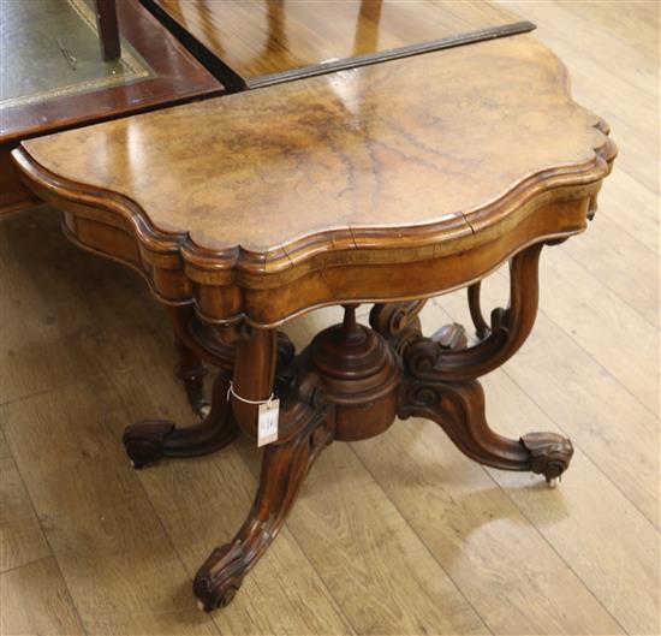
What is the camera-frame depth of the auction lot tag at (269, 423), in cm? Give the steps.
Opposite edges: (269, 399), (266, 445)
Physical span parallel to the image plane ≈ 5.9 cm
Apparent span = √((269 − 266)² + (445 − 399)²) = 46 px
Focal length ≈ 920 px
Distance from the camera = focal length × physical span / apparent span = 920 × 5.9 / 46 = 118.0 cm
